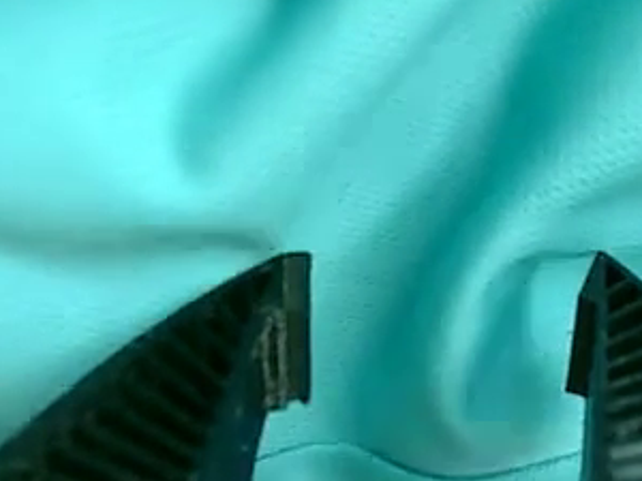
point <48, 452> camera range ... 9.6 cm
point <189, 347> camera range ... 11.1 cm
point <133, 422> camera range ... 9.9 cm
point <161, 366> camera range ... 10.7 cm
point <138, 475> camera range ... 9.5 cm
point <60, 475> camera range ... 9.4 cm
